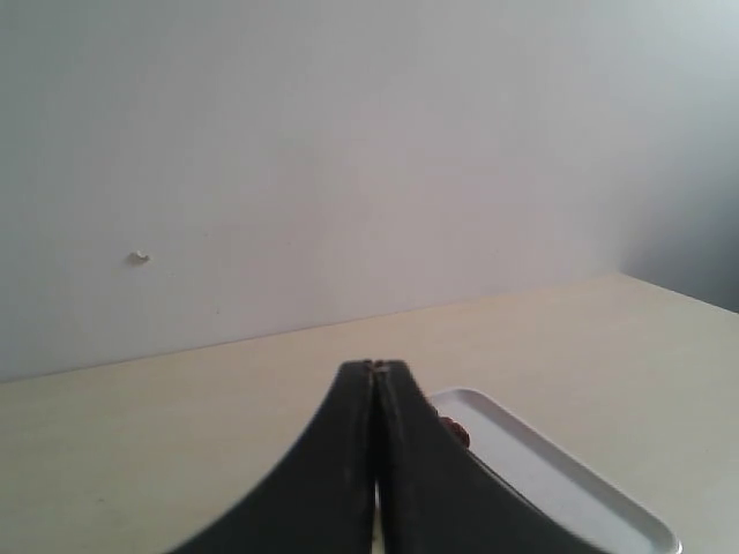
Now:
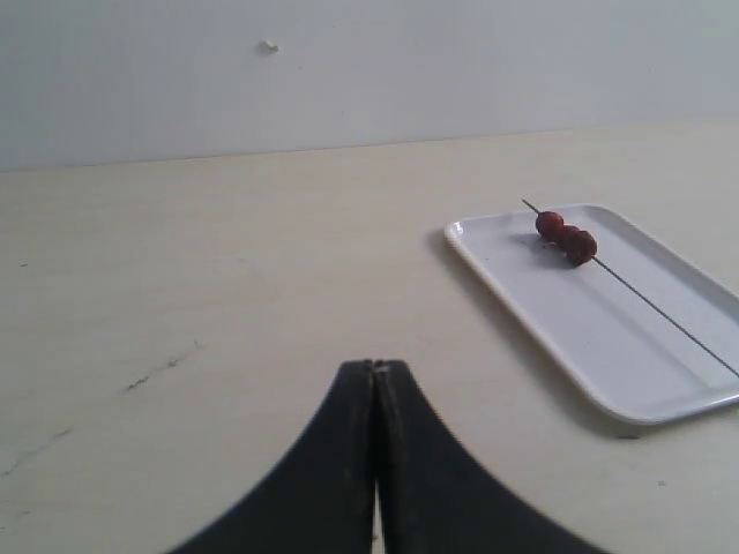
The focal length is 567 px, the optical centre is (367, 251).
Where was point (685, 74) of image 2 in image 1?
[526, 253]
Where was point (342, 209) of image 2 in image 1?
[217, 419]
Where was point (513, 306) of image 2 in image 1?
hidden
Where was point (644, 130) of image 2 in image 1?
[501, 303]
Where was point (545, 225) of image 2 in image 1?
hidden
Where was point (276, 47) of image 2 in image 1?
[147, 257]
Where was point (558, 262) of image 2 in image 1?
hidden
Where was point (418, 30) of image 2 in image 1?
[288, 233]
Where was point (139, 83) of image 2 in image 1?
out of view
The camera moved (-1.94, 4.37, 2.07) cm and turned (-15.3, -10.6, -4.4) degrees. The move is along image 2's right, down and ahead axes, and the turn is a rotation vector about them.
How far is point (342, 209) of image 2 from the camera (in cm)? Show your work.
Same point in image 1: (217, 419)
Lens distortion: small
With the camera's turn undone = (217, 419) rotated by (15.3, 10.6, 4.4) degrees = (323, 253)
Disparity in y = 253 - 209 = 44 px
Pixels from centre = 253 - 251 = 2 px
Depth = (focal length * move down - pixels from centre * move ahead) / disparity = (567 * 4.37 - 2 * 2.07) / 44 = (2477.79 - 4.14) / 44 = 2473.65 / 44 = 56.2 cm
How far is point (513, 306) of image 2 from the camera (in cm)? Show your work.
Same point in image 1: hidden, so can't triangulate
Depth ≈ 42.5 cm
